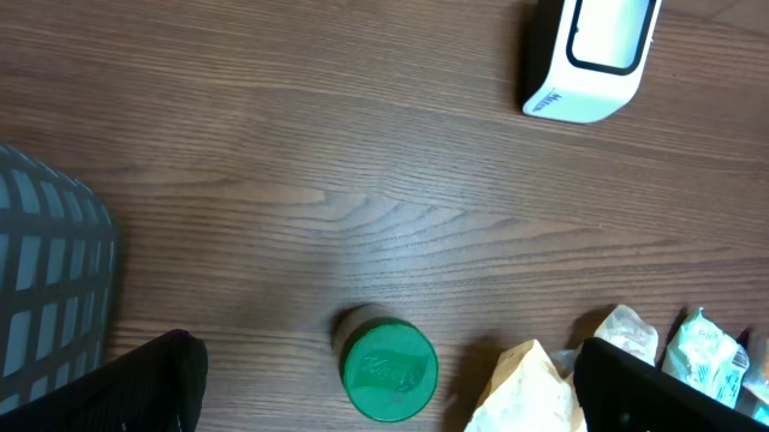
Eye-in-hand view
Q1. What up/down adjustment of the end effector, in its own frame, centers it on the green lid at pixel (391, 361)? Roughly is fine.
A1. Down: 5 inches.

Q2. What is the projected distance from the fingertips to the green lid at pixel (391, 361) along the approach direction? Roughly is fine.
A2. About 5 inches.

